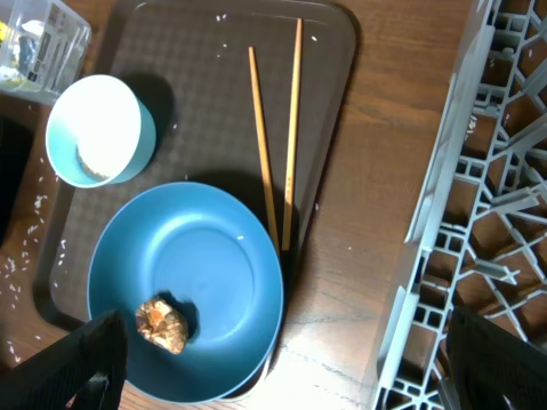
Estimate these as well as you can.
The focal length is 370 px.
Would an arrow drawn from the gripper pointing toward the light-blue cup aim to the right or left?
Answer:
left
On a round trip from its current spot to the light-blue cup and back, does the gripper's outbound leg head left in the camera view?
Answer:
yes
